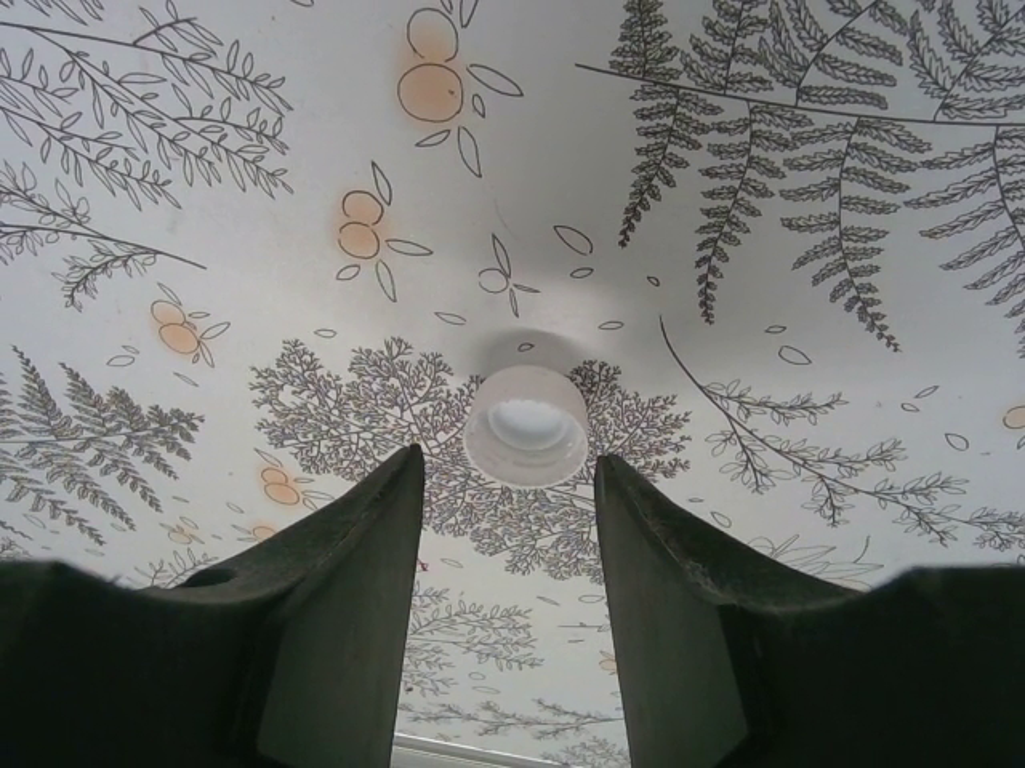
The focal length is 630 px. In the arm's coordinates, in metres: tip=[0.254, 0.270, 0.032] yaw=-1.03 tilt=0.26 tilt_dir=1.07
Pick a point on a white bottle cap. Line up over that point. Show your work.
White bottle cap: at (524, 436)
Where the gripper would land: (516, 421)
Error right in the image ≈ 0.002 m
Error up in the image ≈ -0.005 m
Image right, in the arm's axes = (cos(yaw), sin(yaw)) = (cos(-1.03), sin(-1.03)) = (0.515, -0.857)
Image up, in the arm's axes = (-sin(yaw), cos(yaw)) = (0.857, 0.515)
Move = error right × image right + error up × image up = 0.002 × (0.515, -0.857) + (-0.005) × (0.857, 0.515) = (-0.003, -0.004) m
Target = tip + move = (0.254, 0.270) + (-0.003, -0.004) = (0.251, 0.266) m
Length of the move = √((-0.003)² + (-0.004)²) = 0.005 m
Lined up already (within 0.02 m)? 0.005 < 0.02, so yes
